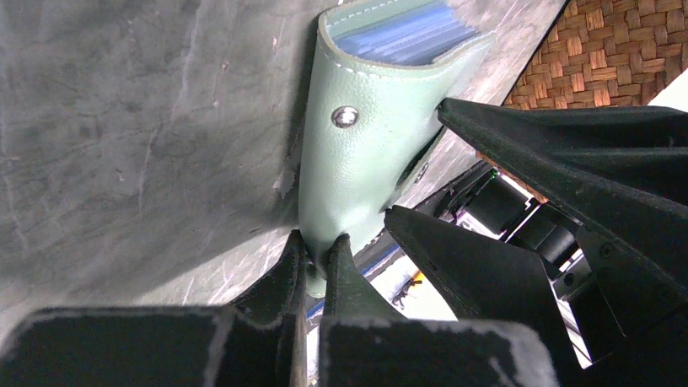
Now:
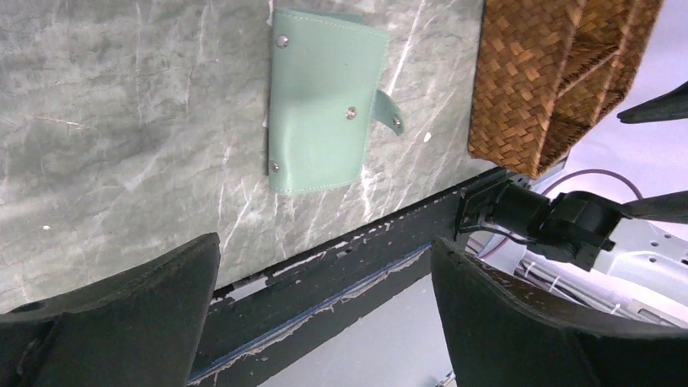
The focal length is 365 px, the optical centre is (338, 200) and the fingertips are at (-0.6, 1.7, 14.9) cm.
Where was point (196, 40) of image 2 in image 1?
[176, 69]
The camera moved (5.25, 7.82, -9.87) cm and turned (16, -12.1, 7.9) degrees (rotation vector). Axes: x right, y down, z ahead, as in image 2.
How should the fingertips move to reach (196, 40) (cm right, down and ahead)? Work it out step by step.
Same point in image 1: (176, 69)
Lens distortion: small
Corrected for the turn = (176, 69) rotated by (-16, 12.1, -7.9) degrees = (259, 197)
Shift in y = 197 - 40 = 157 px
Pixels from centre = 197 - 200 = -3 px
Depth = (focal length * move down - pixels from centre * move ahead) / shift = (365 * 7.82 - (-3) * (-9.87)) / 157 = (2854.3 - 29.61) / 157 = 2824.69 / 157 = 18.0 cm
Right of the camera = (x - centre x) * depth / focal length = (196 - 338) * 18.0 / 365 = -7.0 cm
Down from the camera = (y - centre y) * depth / focal length = (40 - 200) * 18.0 / 365 = -7.9 cm
Offset = (right, down, depth) - fingertips = (-7.0, -7.9, 18.0) - (-0.6, 1.7, 14.9) = (-6.4, -9.6, 3.1) cm
Between the fingers? no
